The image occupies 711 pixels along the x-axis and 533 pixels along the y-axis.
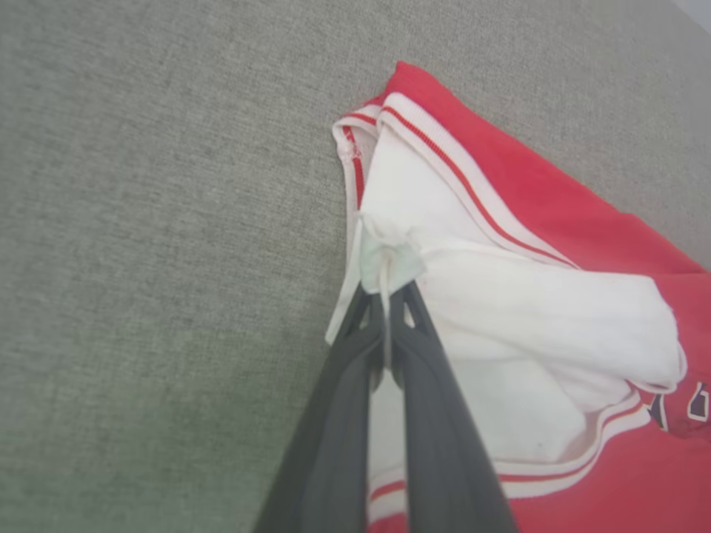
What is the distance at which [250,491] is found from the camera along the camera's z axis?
0.127 meters

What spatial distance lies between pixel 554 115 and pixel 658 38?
169 millimetres

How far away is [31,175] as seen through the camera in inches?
4.76

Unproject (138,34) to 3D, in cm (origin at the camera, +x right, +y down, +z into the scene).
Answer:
(-8.0, -8.5, 13.6)

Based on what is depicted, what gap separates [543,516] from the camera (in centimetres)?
14.0

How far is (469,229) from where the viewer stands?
5.99 inches

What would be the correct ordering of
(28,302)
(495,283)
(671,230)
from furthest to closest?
(671,230) → (495,283) → (28,302)

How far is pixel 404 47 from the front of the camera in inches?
6.55

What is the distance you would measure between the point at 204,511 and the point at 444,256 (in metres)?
0.120

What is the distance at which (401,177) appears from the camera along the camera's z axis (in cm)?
14.7

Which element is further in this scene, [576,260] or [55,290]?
[576,260]

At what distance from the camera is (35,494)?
0.364 feet

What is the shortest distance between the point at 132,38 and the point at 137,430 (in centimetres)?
13.5

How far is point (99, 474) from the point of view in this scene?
4.55 inches

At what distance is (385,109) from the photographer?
14.7cm

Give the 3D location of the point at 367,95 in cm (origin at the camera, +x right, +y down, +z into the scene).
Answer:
(0.5, -7.5, 15.6)

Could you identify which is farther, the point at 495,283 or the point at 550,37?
the point at 550,37

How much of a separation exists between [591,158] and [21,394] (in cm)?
26.1

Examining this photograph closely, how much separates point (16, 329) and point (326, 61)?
143 millimetres

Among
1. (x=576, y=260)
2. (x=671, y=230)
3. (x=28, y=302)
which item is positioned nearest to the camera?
(x=28, y=302)

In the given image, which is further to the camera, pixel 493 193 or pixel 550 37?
pixel 550 37

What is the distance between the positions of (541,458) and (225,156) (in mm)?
171

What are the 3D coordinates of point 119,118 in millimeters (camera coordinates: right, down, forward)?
(-80, -51, 130)
